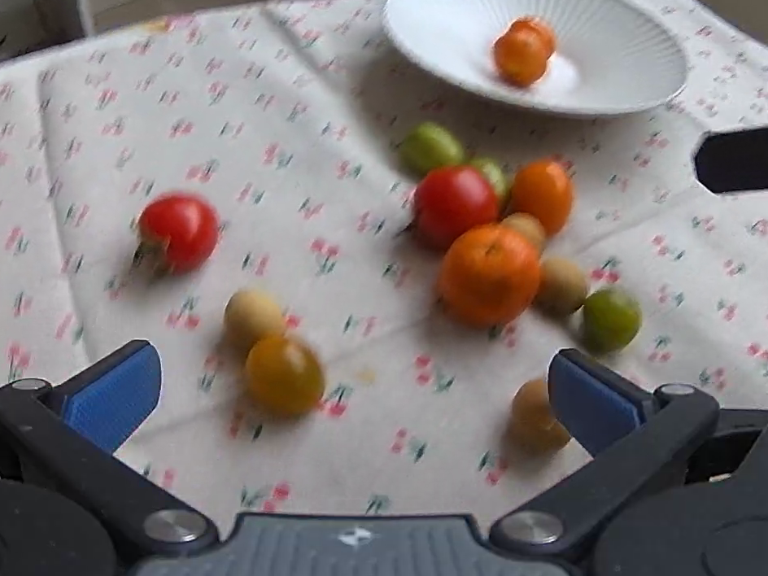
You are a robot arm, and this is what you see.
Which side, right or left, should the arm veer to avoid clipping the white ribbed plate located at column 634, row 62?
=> left
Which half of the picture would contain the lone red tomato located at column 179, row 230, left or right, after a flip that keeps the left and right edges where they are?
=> left
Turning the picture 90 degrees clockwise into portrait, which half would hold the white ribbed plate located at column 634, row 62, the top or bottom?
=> bottom
